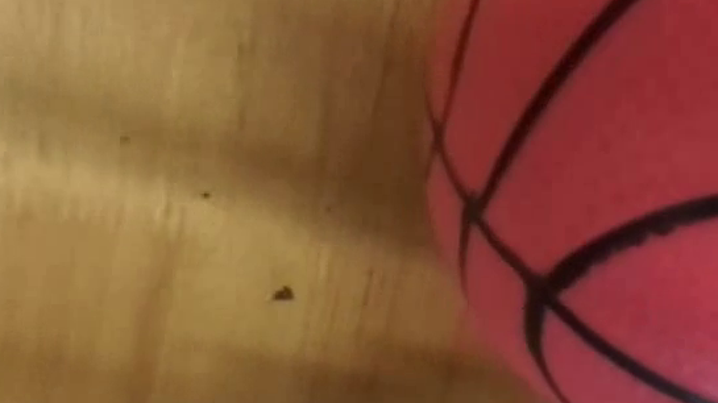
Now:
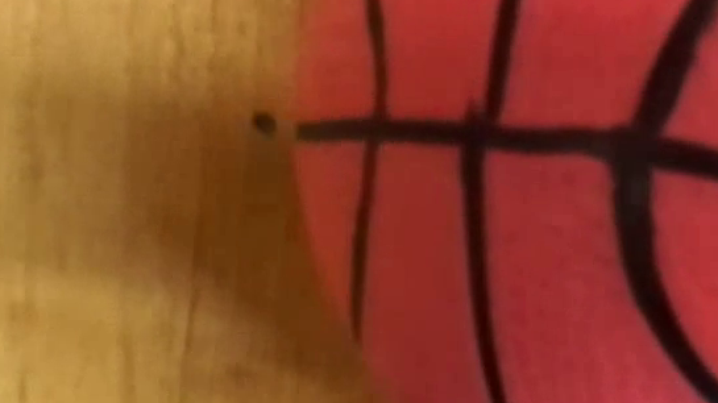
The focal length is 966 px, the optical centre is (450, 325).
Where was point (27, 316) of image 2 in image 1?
[250, 56]
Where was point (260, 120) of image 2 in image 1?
out of view
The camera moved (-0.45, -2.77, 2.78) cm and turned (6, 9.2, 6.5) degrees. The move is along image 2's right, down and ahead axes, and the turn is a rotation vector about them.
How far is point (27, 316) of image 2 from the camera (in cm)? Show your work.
Same point in image 1: (250, 56)
Lens distortion: small
Corrected for the turn = (250, 56) rotated by (-6, -9.2, -6.5) degrees = (63, 185)
Disparity in y = 185 − 316 = -131 px
Pixels from centre = 185 − 325 = -140 px
Depth = (focal length × move down − pixels from centre × move ahead) / disparity = (966 × (-2.77) − (-140) × 2.78) / (-131) = (-2675.82 − (-389.2)) / (-131) = -2286.62 / (-131) = 17.5 cm
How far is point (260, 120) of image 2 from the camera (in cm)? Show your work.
Same point in image 1: out of view, so can't triangulate
Estimated depth ≈ 18.3 cm
